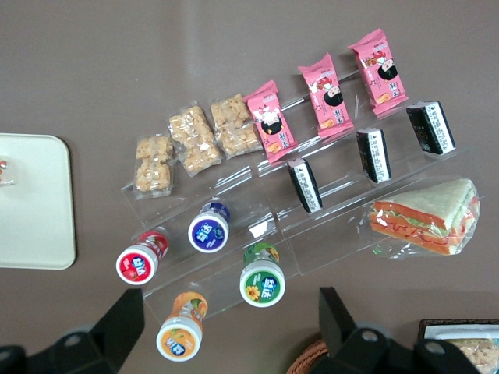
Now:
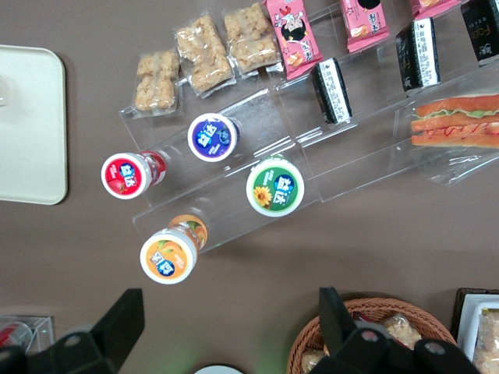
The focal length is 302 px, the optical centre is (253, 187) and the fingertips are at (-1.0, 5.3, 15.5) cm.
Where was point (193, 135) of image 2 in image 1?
[193, 233]
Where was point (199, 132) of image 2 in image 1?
[197, 231]
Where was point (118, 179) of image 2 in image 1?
[130, 270]
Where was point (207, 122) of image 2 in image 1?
[203, 222]
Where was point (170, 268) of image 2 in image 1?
[181, 349]
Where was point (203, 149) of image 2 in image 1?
[202, 244]
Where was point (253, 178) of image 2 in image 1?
[244, 280]
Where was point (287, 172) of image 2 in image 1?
[271, 274]
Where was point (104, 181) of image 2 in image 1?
[119, 271]
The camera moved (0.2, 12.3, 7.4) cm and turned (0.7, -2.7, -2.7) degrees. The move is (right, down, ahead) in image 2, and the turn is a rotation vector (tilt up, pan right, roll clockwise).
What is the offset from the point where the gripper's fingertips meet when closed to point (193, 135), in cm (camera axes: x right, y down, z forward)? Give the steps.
In image 1: (193, 233)
Lens distortion: small
Without the rotation = (193, 233) rotated by (-0.7, 2.7, 2.7) degrees = (205, 234)
Shift in y = 234 − 135 = 99 px
Pixels from centre = 234 − 187 = 47 px
Depth = (focal length × move down − pixels from centre × move ahead) / shift = (302 × 12.3 − 47 × 7.4) / 99 = (3714.6 − 347.8) / 99 = 3366.8 / 99 = 34.0 cm
Right of the camera = (x − centre x) × depth / focal length = (193 − 253) × 34.0 / 302 = -6.8 cm
Down from the camera = (y − centre y) × depth / focal length = (135 − 187) × 34.0 / 302 = -5.9 cm
Offset = (right, down, depth) − fingertips = (-6.8, -5.9, 34.0) − (-1.0, 5.3, 15.5) = (-5.8, -11.2, 18.5) cm
Between the fingers? no
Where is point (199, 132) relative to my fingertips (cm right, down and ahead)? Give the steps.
In image 1: (197, 231)
Lens distortion: small
Without the rotation = (197, 231) rotated by (-0.7, 2.7, 2.7) degrees = (209, 232)
Shift in y = 232 − 132 = 100 px
Pixels from centre = 232 − 187 = 45 px
Depth = (focal length × move down − pixels from centre × move ahead) / shift = (302 × 12.3 − 45 × 7.4) / 100 = (3714.6 − 333) / 100 = 3381.6 / 100 = 33.8 cm
Right of the camera = (x − centre x) × depth / focal length = (199 − 253) × 33.8 / 302 = -6.0 cm
Down from the camera = (y − centre y) × depth / focal length = (132 − 187) × 33.8 / 302 = -6.2 cm
Offset = (right, down, depth) − fingertips = (-6.0, -6.2, 33.8) − (-1.0, 5.3, 15.5) = (-5.0, -11.5, 18.3) cm
Between the fingers? no
